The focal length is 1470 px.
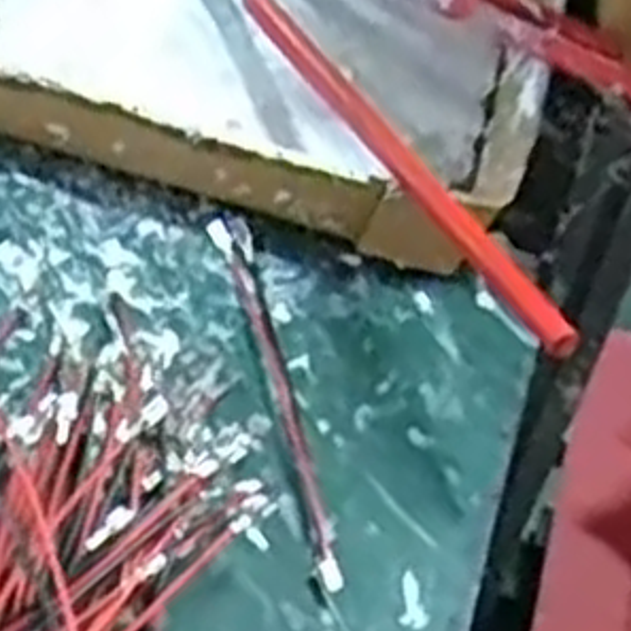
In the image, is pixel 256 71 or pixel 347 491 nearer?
pixel 347 491

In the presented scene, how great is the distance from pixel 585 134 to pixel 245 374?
0.185 metres

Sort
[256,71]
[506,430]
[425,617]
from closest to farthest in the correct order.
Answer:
[425,617] < [506,430] < [256,71]

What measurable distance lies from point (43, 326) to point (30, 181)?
0.063 meters

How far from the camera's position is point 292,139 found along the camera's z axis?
1.731ft

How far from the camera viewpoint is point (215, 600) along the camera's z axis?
0.417 m

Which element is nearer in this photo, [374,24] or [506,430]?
[506,430]

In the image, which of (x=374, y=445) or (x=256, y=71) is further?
(x=256, y=71)

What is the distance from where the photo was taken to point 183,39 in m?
0.559

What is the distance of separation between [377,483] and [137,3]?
224 mm

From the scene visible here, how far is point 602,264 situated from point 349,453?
0.227 metres

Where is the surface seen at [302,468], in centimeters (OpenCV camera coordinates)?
(-0.4, 4.5, 44.4)

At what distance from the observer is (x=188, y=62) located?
1.807 ft

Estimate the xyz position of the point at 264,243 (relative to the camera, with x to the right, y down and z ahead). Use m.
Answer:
(-0.017, -0.024, 0.497)

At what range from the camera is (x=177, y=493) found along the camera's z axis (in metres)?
0.407

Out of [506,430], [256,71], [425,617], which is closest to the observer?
[425,617]

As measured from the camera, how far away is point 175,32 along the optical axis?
0.560 meters

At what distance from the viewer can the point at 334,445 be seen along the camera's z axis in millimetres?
454

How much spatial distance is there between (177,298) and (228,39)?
0.130m

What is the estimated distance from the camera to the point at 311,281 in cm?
49.0

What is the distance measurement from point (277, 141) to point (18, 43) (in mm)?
106

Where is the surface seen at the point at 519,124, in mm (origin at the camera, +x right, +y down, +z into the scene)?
(72, -67, 518)

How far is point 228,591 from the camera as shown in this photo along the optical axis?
419 mm
